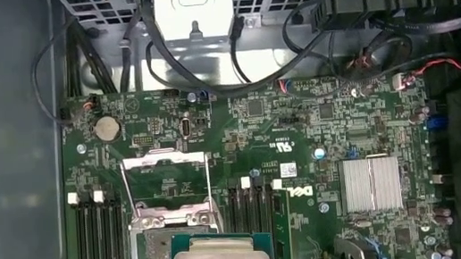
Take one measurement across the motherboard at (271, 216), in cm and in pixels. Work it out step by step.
True size ≈ 30.7 cm
Endpoints: (66, 216), (450, 216)
Apparent size = 450 − 66 = 384 px
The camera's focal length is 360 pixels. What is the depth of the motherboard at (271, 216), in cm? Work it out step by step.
Depth = focal length × true size / apparent size = 360 × 30.7 / 384 = 28.8 cm
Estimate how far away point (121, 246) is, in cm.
28.5
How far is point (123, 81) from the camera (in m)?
0.31
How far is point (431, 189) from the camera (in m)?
0.28
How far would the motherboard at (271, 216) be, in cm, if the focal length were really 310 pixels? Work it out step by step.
Depth = focal length × true size / apparent size = 310 × 30.7 / 384 = 24.8 cm
